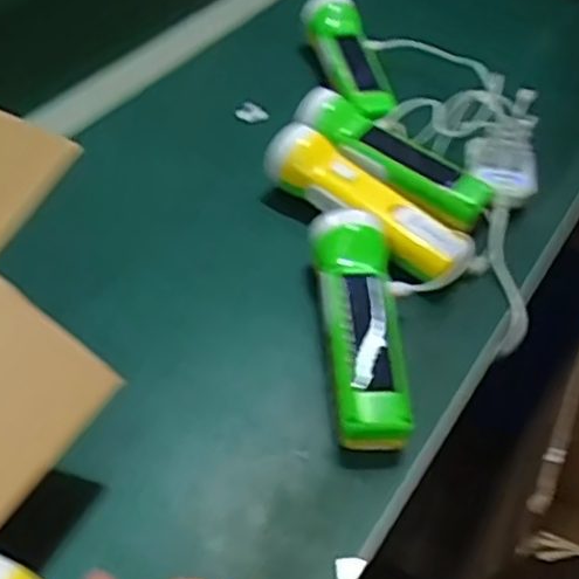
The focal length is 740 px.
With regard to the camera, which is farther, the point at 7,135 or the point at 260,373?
the point at 260,373

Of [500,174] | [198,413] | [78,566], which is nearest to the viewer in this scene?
[78,566]

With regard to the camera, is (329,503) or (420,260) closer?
(329,503)

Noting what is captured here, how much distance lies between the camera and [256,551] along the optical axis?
0.407m

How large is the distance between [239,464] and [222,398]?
49 mm

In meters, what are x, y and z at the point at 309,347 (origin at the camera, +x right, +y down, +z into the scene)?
(0.013, 0.039, 0.494)

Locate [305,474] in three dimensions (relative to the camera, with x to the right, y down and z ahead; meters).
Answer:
(0.010, 0.111, 0.441)

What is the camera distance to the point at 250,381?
0.483 meters

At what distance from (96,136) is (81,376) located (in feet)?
1.389

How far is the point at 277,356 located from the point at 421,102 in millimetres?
277

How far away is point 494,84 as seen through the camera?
600 mm

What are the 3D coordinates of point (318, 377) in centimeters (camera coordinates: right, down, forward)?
(1.9, 5.7, 47.7)

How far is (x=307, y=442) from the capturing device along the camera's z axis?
45.2 centimetres

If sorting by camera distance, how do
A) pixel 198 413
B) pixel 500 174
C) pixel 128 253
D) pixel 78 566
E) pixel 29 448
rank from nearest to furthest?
1. pixel 29 448
2. pixel 78 566
3. pixel 198 413
4. pixel 500 174
5. pixel 128 253

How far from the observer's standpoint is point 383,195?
56.2cm

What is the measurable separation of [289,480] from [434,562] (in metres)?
0.688

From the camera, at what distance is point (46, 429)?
0.367 meters

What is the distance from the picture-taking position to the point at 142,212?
69.5 cm

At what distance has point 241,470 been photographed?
442mm

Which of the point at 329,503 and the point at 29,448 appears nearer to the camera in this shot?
the point at 29,448

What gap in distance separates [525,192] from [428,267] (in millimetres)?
122

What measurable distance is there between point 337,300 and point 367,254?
4.4 cm

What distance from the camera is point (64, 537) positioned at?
41.1cm
